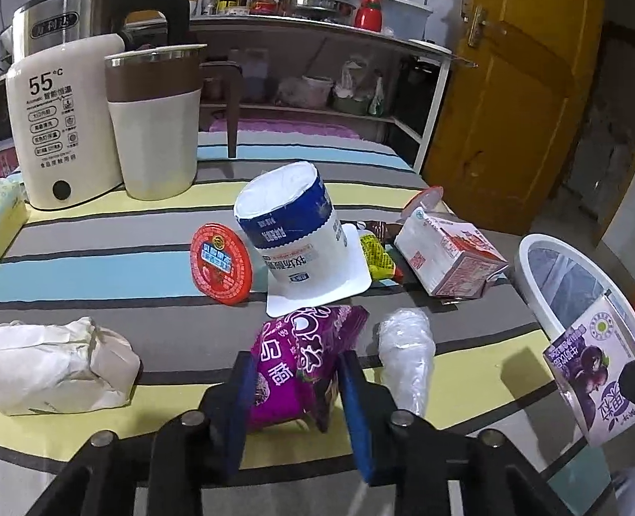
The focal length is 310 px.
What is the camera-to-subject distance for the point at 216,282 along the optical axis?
169mm

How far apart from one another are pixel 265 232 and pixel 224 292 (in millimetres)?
49

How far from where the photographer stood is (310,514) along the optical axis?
0.094 metres

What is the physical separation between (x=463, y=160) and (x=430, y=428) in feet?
4.319

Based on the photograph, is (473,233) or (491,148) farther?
(491,148)

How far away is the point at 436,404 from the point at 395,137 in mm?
1269

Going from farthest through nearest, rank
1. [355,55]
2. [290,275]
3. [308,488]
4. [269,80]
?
[269,80] > [355,55] > [290,275] > [308,488]

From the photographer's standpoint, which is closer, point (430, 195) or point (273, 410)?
point (273, 410)

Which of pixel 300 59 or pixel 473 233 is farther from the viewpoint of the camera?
pixel 300 59

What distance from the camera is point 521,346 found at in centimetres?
18.4

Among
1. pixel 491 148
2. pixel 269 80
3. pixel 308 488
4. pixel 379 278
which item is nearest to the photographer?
pixel 308 488

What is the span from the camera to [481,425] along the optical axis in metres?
0.134

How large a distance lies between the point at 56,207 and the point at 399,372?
0.321 m

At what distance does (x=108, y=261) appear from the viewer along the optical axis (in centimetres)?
18.2

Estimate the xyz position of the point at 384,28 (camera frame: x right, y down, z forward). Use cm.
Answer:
(22.3, -73.3, 76.4)

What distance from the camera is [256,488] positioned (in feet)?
0.325

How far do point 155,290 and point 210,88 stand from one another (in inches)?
44.08

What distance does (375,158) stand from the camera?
1.309ft

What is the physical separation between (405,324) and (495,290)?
0.422ft

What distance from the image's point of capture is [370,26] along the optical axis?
2.380ft

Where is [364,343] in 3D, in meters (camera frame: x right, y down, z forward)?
(0.027, 0.048, 0.169)

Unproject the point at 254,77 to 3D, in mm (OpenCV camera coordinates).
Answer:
(-222, -669, 982)

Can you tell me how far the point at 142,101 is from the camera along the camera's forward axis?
18.6 centimetres
